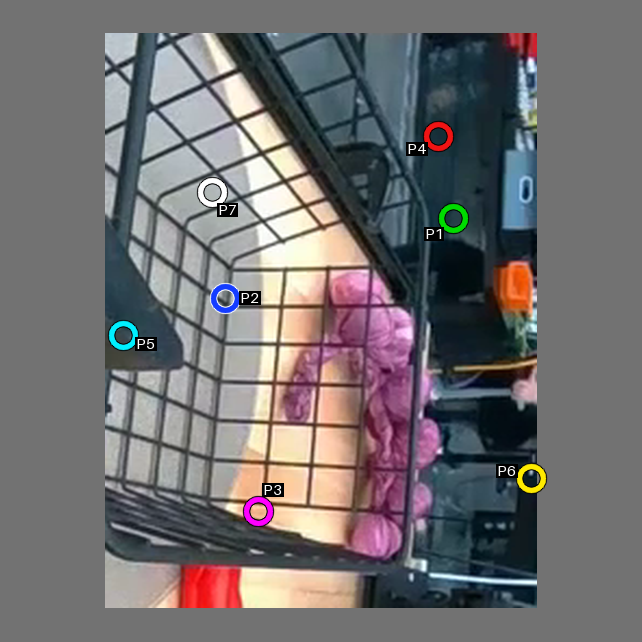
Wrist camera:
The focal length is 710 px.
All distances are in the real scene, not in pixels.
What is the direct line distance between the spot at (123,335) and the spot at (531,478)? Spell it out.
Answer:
One hundred forty-three centimetres
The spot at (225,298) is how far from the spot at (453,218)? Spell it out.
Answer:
Three hundred five centimetres
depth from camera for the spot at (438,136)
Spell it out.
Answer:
Three hundred sixty-two centimetres
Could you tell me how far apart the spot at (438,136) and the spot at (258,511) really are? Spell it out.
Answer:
Three hundred thirty centimetres
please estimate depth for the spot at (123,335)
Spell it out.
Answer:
Eight centimetres
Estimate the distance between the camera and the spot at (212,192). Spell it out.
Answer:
Forty-nine centimetres
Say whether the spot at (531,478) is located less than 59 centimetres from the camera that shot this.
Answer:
No
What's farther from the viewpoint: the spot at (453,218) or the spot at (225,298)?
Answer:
The spot at (453,218)
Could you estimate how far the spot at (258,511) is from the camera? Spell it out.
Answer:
Fifty-three centimetres
